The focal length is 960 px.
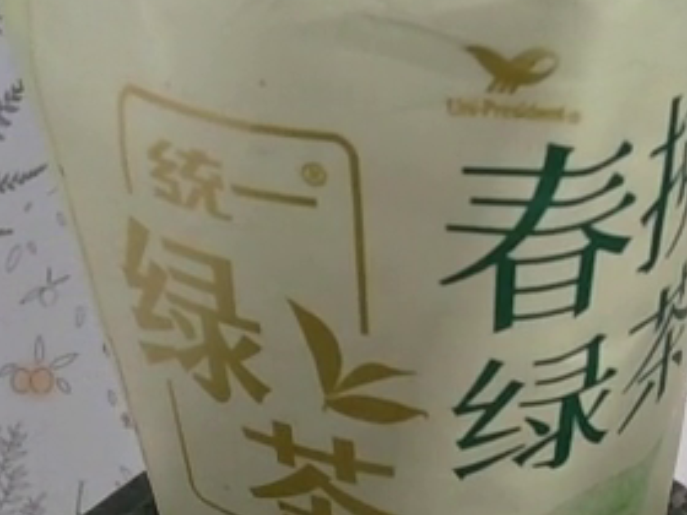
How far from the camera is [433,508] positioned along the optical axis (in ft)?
0.26

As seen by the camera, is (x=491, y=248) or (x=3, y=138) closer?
(x=491, y=248)

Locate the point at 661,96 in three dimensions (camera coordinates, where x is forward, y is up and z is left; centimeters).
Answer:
(6.6, 1.1, -2.2)

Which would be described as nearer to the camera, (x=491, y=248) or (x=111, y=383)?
(x=491, y=248)

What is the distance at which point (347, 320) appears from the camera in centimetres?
7.1

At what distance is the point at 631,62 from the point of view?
0.206ft

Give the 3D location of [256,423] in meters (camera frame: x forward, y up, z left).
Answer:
(0.079, -0.014, 0.007)

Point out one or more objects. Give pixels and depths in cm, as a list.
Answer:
- yellow-labelled bottle (369, 256): 6.7 cm

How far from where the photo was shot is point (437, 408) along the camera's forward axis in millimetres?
74

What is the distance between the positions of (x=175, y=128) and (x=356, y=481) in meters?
0.03

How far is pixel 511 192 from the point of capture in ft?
0.21

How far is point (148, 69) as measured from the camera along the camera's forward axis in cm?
6.6

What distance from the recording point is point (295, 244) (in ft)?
0.22

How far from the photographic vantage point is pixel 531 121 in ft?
0.20

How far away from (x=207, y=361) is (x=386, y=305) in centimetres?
1.7

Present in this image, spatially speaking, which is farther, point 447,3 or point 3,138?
point 3,138

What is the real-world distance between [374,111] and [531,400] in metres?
0.03

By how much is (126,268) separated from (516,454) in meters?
0.04
